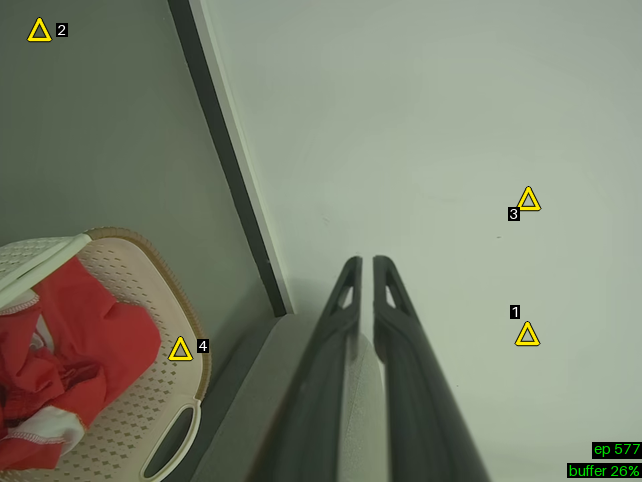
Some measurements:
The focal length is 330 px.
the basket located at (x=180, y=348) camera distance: 459 mm
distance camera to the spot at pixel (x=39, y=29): 421 mm
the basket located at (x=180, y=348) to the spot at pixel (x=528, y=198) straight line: 637 mm
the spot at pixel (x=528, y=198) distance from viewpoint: 567 mm
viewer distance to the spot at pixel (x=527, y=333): 652 mm
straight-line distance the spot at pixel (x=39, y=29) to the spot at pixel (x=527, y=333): 954 mm
